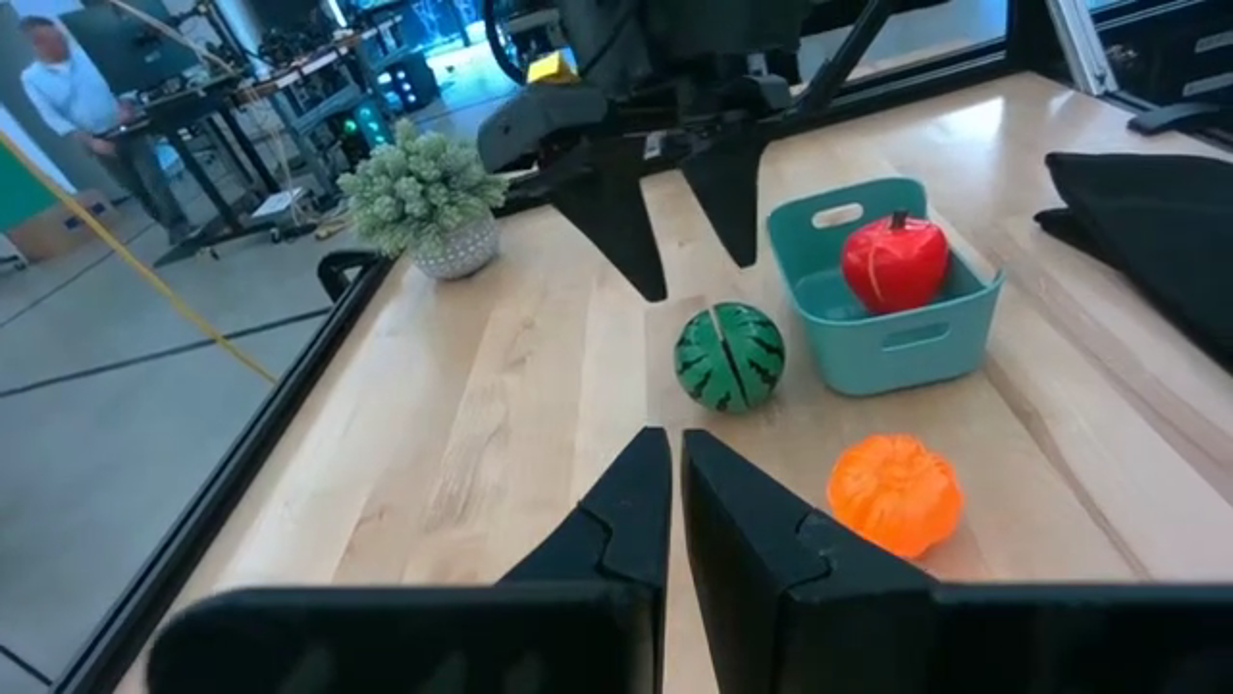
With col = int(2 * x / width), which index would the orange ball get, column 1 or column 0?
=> Column 1.
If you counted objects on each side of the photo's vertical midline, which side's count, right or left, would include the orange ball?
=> Right.
